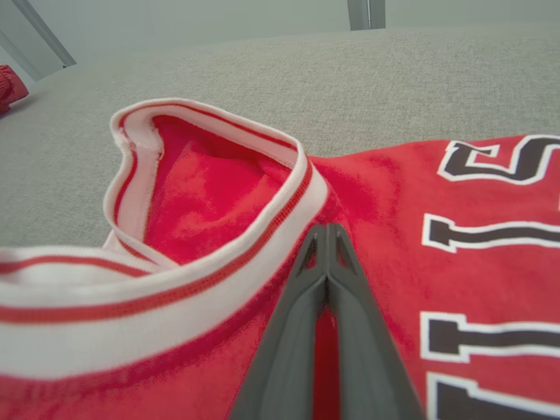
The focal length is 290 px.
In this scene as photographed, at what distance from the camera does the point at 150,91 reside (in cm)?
31.0

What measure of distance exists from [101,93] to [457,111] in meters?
0.375

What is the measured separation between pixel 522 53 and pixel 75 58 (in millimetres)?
1234

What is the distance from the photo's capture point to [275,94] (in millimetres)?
236

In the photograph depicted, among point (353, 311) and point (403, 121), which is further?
point (403, 121)

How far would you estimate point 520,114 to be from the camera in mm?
152

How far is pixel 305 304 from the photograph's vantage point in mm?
73

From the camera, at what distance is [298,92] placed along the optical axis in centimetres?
22.7

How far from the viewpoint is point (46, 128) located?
33.3cm

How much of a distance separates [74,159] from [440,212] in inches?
11.26

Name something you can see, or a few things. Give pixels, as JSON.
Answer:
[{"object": "red cloth", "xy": [497, 280]}]

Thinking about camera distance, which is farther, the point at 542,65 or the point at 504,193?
the point at 542,65

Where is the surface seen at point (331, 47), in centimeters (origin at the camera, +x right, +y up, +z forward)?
(5.0, 16.0, 27.7)

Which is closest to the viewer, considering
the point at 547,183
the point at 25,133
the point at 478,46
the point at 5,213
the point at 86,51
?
the point at 547,183

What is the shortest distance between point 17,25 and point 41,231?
107.1 cm

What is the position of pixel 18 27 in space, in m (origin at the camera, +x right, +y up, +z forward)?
(-0.775, 0.541, 0.896)

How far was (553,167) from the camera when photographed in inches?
3.57

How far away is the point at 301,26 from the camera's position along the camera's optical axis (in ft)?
1.997
